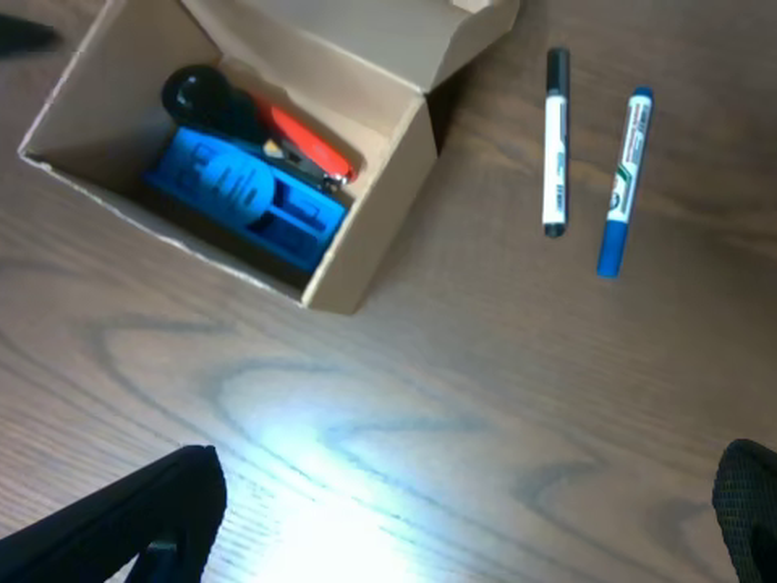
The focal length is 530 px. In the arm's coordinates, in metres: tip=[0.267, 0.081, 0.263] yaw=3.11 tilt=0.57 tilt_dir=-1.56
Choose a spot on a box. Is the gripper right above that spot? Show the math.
Box: pixel (343, 59)
Where the gripper would land: (475, 393)
Gap right in the picture ≈ -0.075 m
Gap up in the picture ≈ 0.192 m
Picture right, in the arm's axes = (cos(yaw), sin(yaw)) = (cos(3.11), sin(3.11)) = (-1.000, 0.032)
Picture up, in the arm's axes = (-sin(yaw), cos(yaw)) = (-0.032, -1.000)
Move = gap right × picture right + gap up × picture up = -0.075 × (-1.000, 0.032) + 0.192 × (-0.032, -1.000) = (0.069, -0.194) m
Goal = tip + move = (0.267, 0.081) + (0.069, -0.194) = (0.336, -0.113) m
Length of the move = √(0.069² + (-0.194)²) = 0.206 m
Lined up (within 0.02 m)? 0.206 ≥ 0.02, so no
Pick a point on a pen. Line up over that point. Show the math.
Pen: pixel (556, 153)
Where the gripper would land: (475, 393)
Gap right in the picture ≈ 0.057 m
Gap up in the picture ≈ 0.168 m
Picture right, in the arm's axes = (cos(yaw), sin(yaw)) = (cos(3.11), sin(3.11)) = (-1.000, 0.032)
Picture up, in the arm's axes = (-sin(yaw), cos(yaw)) = (-0.032, -1.000)
Move = gap right × picture right + gap up × picture up = 0.057 × (-1.000, 0.032) + 0.168 × (-0.032, -1.000) = (-0.062, -0.166) m
Goal = tip + move = (0.267, 0.081) + (-0.062, -0.166) = (0.205, -0.085) m
Length of the move = √((-0.062)² + (-0.166)²) = 0.177 m
Lined up already (within 0.02 m)? 0.177 ≥ 0.02, so no
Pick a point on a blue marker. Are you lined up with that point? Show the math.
Blue marker: pixel (641, 102)
Where the gripper would land: (475, 393)
Gap right in the picture ≈ 0.119 m
Gap up in the picture ≈ 0.206 m
Picture right, in the arm's axes = (cos(yaw), sin(yaw)) = (cos(3.11), sin(3.11)) = (-1.000, 0.032)
Picture up, in the arm's axes = (-sin(yaw), cos(yaw)) = (-0.032, -1.000)
Move = gap right × picture right + gap up × picture up = 0.119 × (-1.000, 0.032) + 0.206 × (-0.032, -1.000) = (-0.126, -0.202) m
Goal = tip + move = (0.267, 0.081) + (-0.126, -0.202) = (0.141, -0.121) m
Length of the move = √((-0.126)² + (-0.202)²) = 0.238 m
Lined up (within 0.02 m)? 0.238 ≥ 0.02, so no
